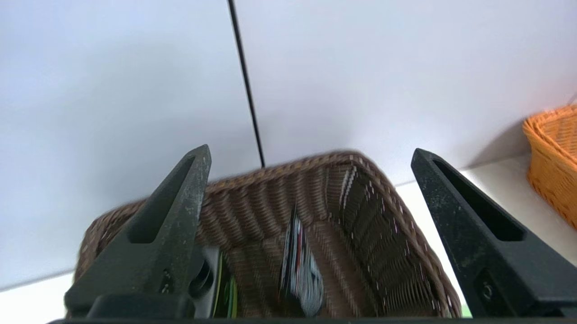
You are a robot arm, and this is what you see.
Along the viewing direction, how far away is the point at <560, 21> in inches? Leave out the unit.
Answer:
11.4
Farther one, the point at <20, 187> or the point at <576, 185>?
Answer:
point at <576, 185>
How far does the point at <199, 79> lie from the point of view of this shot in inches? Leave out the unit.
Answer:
9.1
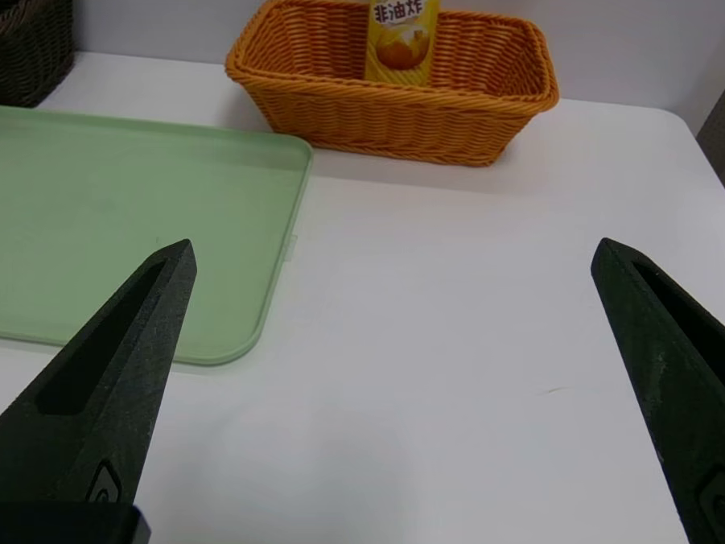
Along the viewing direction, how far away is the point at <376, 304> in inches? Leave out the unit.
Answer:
15.4
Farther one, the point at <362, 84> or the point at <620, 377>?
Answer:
point at <362, 84>
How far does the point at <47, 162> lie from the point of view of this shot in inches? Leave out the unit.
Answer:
19.0
